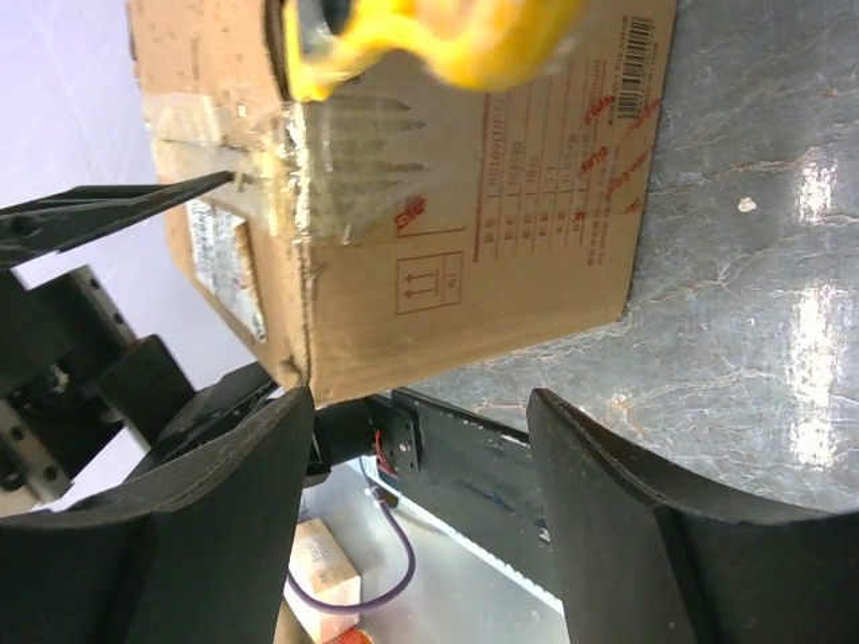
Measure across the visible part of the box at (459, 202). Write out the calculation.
True size ≈ 23.1 cm
Endpoints: (195, 202), (643, 202)
Apparent size = 643 - 195 = 448 px
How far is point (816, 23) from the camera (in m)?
0.195
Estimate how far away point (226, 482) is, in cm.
8.5
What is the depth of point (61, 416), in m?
0.224
